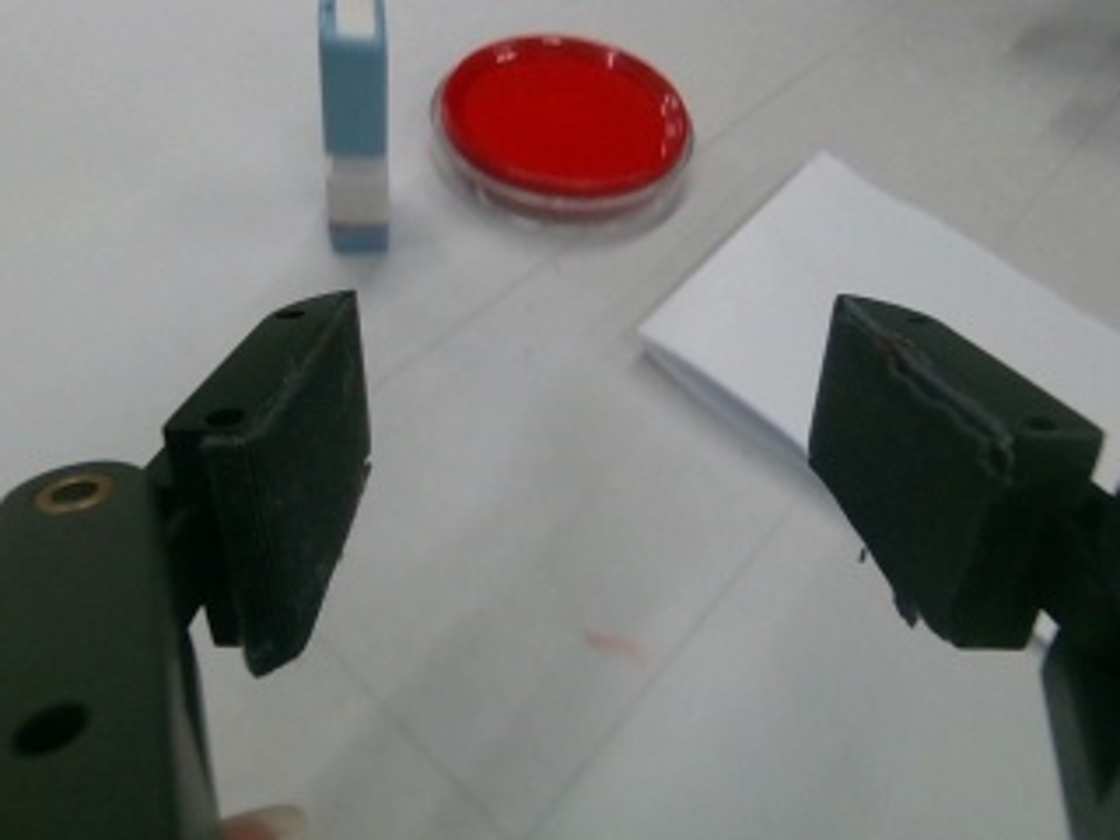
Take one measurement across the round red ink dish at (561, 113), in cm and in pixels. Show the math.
Real size ≈ 7.7 cm
Opposite edges: (435, 127), (691, 127)
Size in pixels = 691 − 435 = 256 px
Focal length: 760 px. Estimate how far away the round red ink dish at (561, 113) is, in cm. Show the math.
Depth = focal length × real size / size in pixels = 760 × 7.7 / 256 = 22.9 cm
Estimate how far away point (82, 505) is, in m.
0.07
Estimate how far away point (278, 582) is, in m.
0.08
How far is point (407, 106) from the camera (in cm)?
24.5
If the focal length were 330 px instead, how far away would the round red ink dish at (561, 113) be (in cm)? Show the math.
Depth = focal length × real size / size in pixels = 330 × 7.7 / 256 = 9.9 cm
